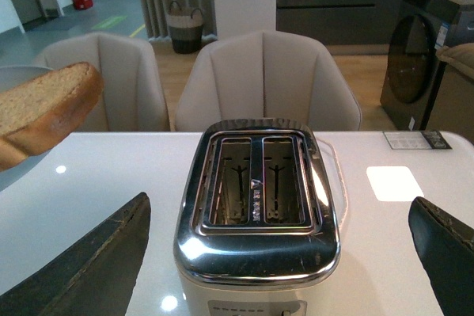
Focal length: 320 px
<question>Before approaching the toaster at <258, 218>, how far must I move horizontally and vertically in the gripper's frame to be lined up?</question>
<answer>Move 0.4 centimetres left and 14.7 centimetres down.</answer>
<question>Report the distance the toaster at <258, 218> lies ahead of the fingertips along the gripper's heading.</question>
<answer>14.1 centimetres more.</answer>
